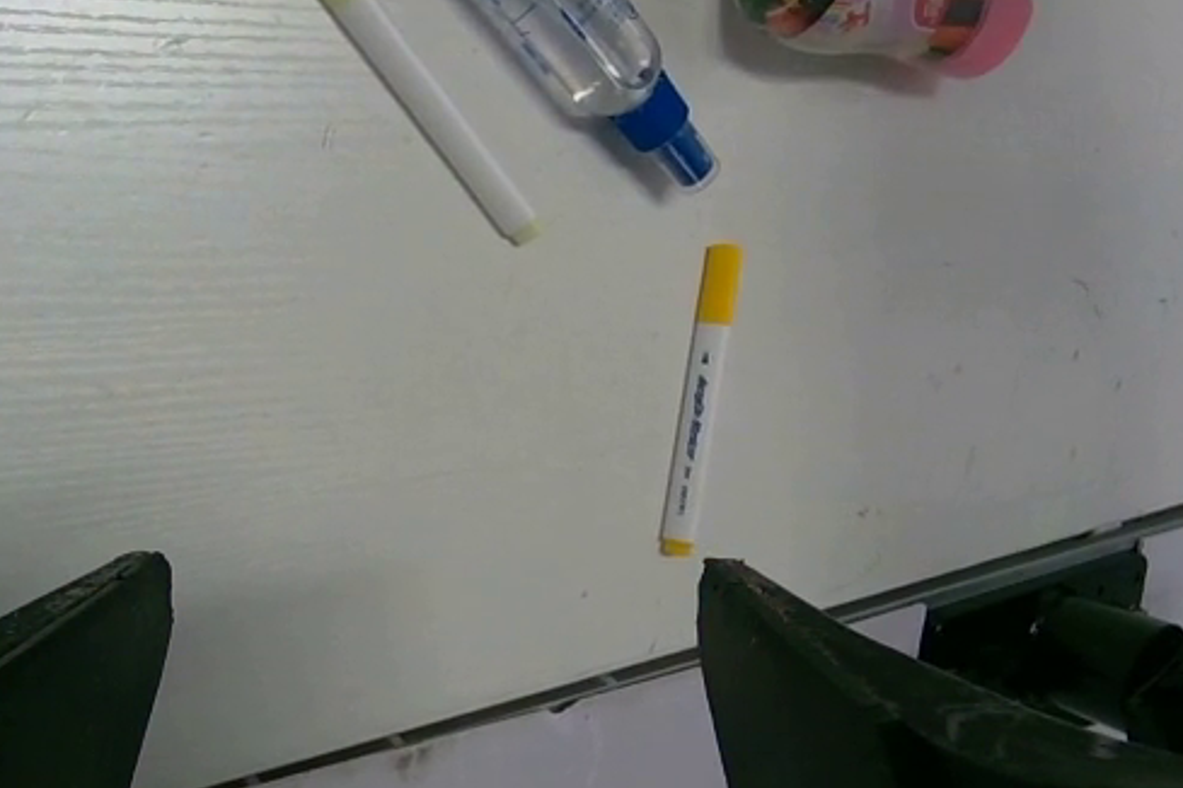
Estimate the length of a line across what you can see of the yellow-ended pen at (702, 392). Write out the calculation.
Physical size: about 12.1 cm
Edge pixels: (676, 553), (727, 246)
Apparent size = sqrt((727 - 676)^2 + (553 - 246)^2) = 311 px
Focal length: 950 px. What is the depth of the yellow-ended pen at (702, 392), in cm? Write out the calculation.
Depth = focal length * physical size / apparent size = 950 * 12.1 / 311 = 37.0 cm
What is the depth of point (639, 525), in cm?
37.6
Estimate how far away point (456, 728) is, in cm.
35.2
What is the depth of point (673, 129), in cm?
31.5
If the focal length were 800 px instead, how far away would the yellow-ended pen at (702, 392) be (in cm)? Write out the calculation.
Depth = focal length * physical size / apparent size = 800 * 12.1 / 311 = 31.1 cm
